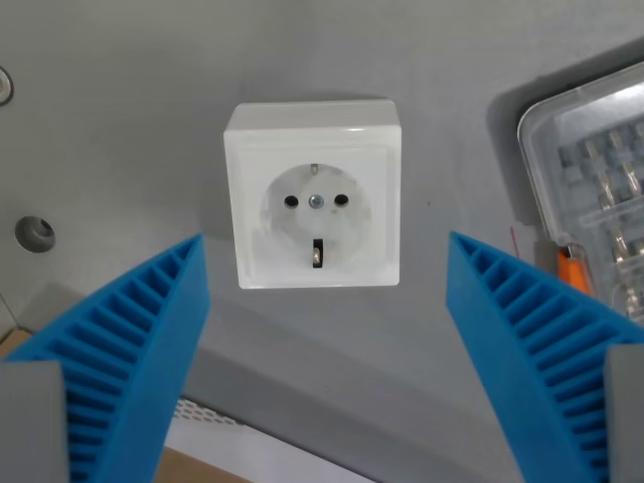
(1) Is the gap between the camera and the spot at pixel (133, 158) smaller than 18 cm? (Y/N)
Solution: N
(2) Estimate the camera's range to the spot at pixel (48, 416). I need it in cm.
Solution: 8.7
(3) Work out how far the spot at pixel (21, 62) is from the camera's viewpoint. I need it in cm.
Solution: 24.6
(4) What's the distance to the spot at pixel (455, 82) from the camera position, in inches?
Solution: 9.6
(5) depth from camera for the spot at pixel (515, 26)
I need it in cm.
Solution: 23.6
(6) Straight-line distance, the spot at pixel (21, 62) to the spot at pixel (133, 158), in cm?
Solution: 5.6
